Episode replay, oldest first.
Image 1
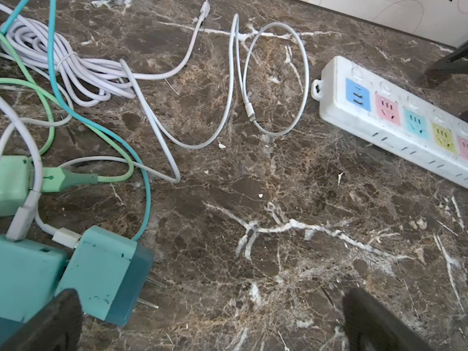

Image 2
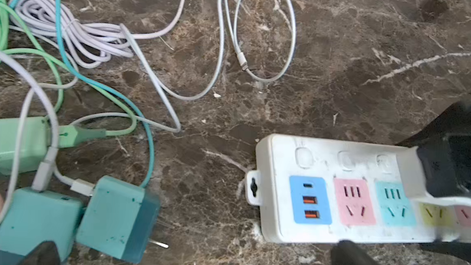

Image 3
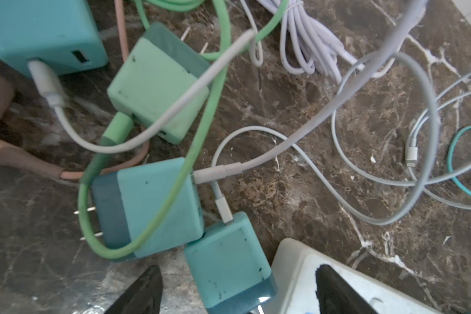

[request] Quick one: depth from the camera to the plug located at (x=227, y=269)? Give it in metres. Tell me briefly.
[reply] It's about 0.102 m away.
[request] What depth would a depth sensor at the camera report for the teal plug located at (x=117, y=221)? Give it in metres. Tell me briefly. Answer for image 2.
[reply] Maybe 0.180 m.
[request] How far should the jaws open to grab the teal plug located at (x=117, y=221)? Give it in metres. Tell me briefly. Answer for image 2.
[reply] Just about 0.045 m.
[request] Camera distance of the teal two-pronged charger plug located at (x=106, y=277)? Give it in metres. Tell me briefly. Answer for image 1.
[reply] Somewhere near 0.156 m.
